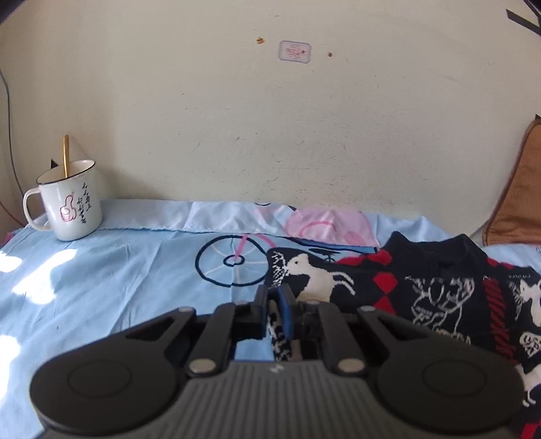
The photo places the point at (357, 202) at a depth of 12.6 inches.
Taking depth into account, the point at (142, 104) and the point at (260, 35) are 6.4 inches apart.
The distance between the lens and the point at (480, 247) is 12.3 inches.
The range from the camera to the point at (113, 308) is 6.9 inches.
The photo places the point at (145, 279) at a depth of 8.2 inches.
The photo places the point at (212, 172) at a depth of 11.9 inches.
